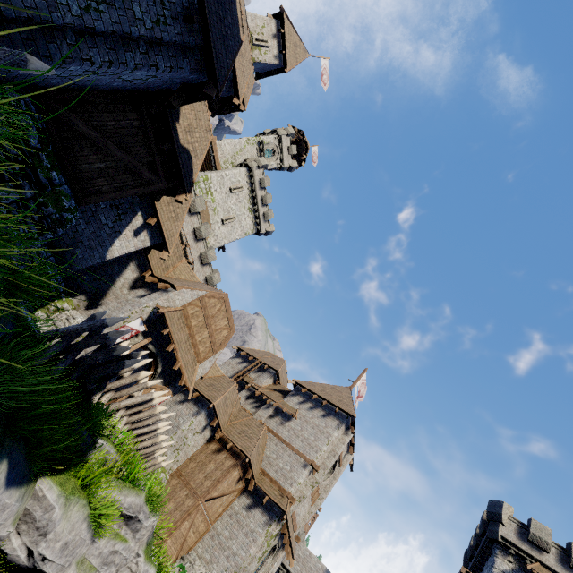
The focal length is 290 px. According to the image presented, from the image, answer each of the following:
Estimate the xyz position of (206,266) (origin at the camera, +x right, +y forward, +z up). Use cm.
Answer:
(-958, 3425, 241)

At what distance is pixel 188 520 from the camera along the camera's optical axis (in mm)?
16969

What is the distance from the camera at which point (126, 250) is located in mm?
13359

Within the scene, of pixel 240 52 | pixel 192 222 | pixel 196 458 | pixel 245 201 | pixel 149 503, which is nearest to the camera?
pixel 149 503

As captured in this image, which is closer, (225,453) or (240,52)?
(240,52)

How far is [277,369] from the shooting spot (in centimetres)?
3055

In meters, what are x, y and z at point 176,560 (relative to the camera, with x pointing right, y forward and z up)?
(-6.51, 17.00, -16.23)

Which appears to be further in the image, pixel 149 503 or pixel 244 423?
pixel 244 423

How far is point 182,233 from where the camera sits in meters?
29.9

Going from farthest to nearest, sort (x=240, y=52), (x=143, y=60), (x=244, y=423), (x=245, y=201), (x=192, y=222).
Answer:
(x=245, y=201) → (x=192, y=222) → (x=244, y=423) → (x=240, y=52) → (x=143, y=60)

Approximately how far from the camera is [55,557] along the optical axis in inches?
225

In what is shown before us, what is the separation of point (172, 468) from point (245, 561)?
7.04 m

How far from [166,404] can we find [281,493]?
33.8 ft

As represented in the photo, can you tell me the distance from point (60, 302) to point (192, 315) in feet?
20.7

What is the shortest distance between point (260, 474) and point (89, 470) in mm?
18175

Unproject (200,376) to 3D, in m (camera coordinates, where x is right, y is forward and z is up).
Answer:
(-5.59, 18.73, -5.88)

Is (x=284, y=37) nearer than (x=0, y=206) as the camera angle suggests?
No

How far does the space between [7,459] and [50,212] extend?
6.47 m

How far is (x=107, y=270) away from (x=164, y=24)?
1248cm

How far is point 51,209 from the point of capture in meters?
7.98

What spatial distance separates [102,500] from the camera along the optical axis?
6.62 metres

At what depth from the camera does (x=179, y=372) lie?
58.0 ft

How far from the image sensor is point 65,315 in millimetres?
14109
